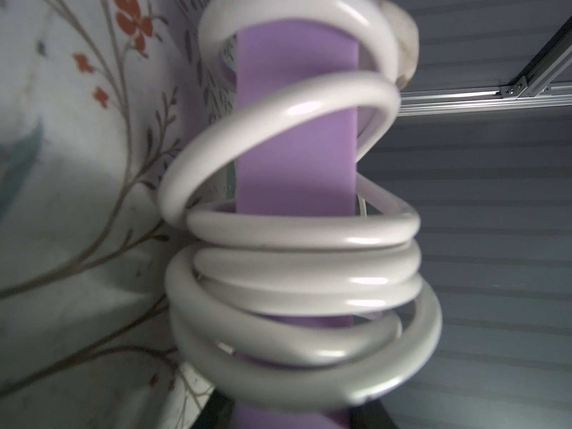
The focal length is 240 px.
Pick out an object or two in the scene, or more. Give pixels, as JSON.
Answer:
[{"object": "strip", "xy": [297, 149]}, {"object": "cord", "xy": [301, 226]}]

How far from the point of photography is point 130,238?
0.066 m

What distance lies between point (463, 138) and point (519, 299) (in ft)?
1.089

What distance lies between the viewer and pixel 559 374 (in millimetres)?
416

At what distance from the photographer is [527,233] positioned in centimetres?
47.5

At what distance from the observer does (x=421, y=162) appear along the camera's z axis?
550mm

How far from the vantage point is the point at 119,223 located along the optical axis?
0.205 ft

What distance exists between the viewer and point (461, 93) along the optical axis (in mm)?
533

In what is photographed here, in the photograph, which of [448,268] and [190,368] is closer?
[190,368]

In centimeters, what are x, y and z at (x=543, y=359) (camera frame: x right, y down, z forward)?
(46.7, 24.6, 42.5)

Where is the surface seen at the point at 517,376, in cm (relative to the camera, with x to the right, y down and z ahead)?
(42.0, 27.6, 42.7)

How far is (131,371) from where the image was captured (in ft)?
0.222

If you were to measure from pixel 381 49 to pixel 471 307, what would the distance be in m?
0.568

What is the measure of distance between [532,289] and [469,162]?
10.40 inches

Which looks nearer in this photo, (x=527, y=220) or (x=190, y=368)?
(x=190, y=368)

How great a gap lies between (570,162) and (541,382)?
16.25 inches

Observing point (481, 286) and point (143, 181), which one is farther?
point (481, 286)

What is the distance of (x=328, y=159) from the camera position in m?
0.060
